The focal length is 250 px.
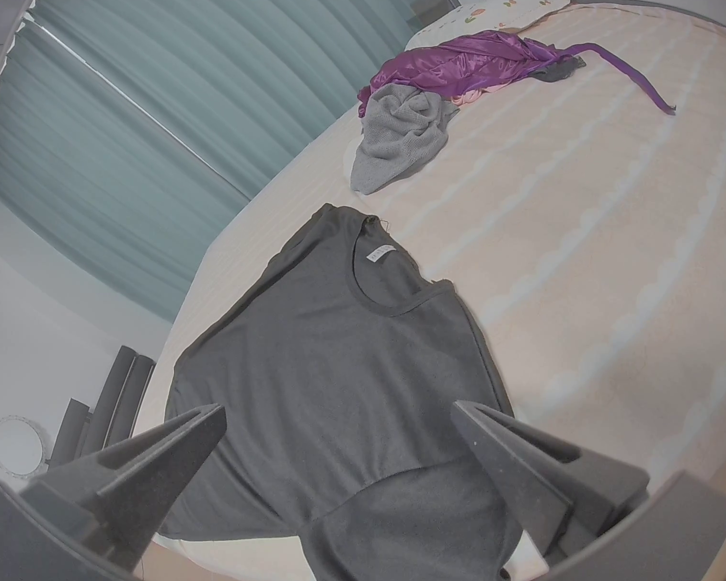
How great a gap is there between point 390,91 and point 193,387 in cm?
66.0

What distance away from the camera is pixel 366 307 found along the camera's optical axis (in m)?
0.266

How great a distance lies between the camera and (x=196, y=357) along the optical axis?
479 millimetres

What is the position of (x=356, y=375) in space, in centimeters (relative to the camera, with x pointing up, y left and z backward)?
(-7.7, 0.5, -22.2)

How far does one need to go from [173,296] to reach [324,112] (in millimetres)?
2039

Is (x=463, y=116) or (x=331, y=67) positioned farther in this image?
(x=331, y=67)

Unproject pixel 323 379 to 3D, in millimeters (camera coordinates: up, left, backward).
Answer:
(-90, 38, -241)

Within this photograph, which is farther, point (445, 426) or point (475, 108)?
point (475, 108)

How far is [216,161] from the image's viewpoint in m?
1.302

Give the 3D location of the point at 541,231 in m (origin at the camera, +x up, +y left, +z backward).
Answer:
(0.049, -0.156, -0.190)

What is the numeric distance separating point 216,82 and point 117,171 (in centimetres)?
94.7

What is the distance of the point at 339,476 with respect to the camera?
0.170 meters

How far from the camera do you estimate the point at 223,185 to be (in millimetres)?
1422

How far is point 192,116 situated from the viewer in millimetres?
1077

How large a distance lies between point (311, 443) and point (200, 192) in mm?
1796

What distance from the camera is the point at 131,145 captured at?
40.75 inches

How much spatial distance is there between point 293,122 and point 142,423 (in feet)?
5.400

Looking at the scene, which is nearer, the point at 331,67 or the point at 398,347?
the point at 398,347

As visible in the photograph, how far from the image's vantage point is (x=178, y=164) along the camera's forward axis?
1233mm

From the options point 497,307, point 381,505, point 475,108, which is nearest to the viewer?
point 381,505

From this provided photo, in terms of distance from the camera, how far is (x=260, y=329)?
1.211ft

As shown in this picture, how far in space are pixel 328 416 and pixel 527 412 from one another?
0.161 meters

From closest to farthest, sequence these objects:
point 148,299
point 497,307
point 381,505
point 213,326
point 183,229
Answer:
point 381,505 → point 497,307 → point 213,326 → point 183,229 → point 148,299
